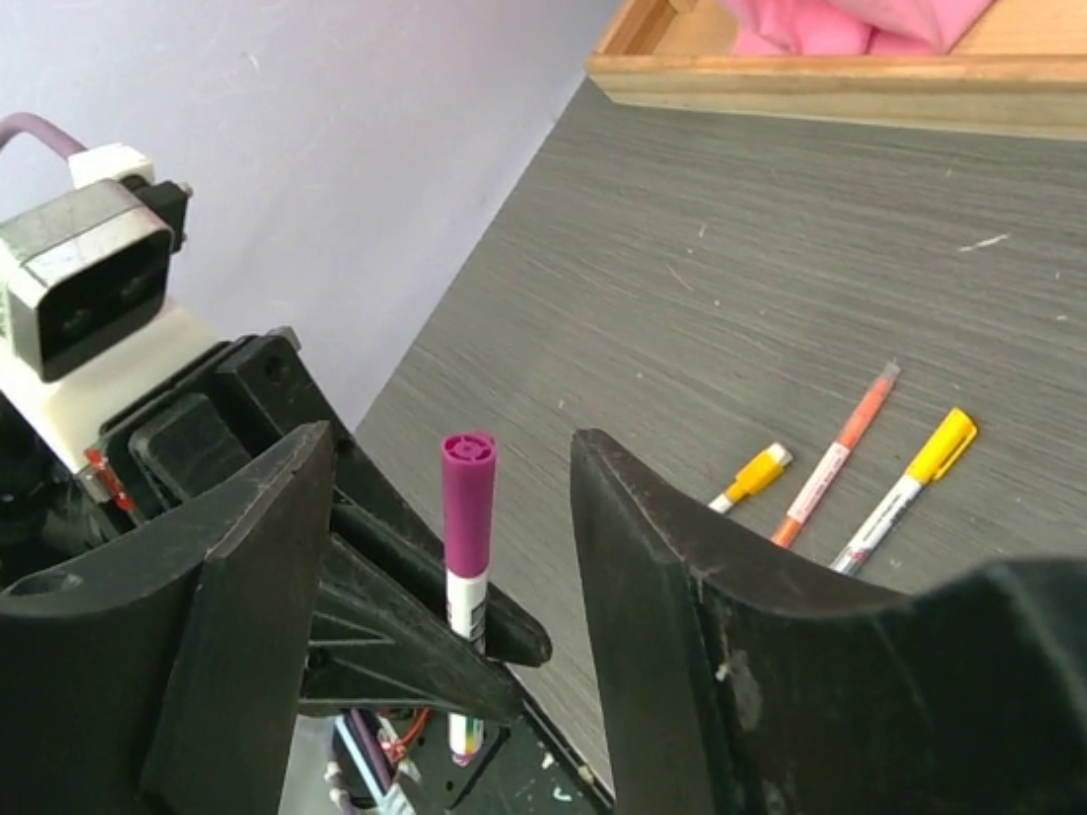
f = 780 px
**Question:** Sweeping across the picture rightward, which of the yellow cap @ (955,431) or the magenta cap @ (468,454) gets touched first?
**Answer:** The magenta cap

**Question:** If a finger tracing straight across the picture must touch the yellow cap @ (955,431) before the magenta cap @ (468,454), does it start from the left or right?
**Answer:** Right

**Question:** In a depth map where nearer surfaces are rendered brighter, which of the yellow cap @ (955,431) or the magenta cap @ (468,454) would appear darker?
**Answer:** The yellow cap

